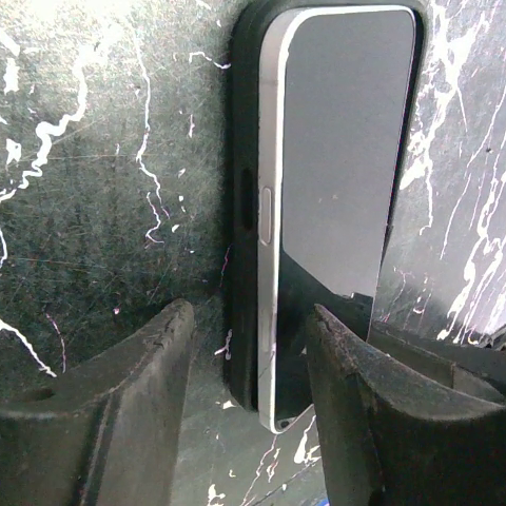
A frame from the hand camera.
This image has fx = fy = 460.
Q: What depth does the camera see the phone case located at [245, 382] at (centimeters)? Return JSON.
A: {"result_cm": 17.0}
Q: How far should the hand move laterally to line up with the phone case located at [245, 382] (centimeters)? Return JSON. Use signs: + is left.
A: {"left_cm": 0.1}
